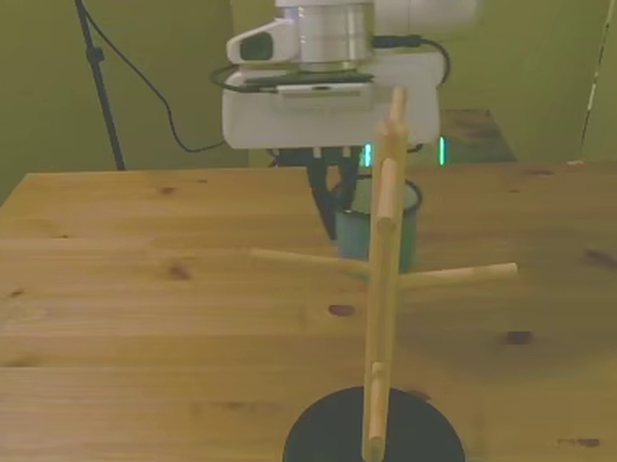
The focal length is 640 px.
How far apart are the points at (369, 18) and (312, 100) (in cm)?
8.7
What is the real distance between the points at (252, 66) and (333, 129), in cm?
9.3
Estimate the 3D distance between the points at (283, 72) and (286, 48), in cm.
2.5
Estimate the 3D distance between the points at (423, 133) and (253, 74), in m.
0.16
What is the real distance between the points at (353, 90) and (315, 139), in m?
0.06
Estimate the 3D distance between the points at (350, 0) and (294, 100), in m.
0.10
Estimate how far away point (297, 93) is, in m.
0.58
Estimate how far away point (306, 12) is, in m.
0.53
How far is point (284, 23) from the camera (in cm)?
54.4
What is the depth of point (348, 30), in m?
0.54
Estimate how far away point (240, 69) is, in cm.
56.9
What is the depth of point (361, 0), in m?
0.54
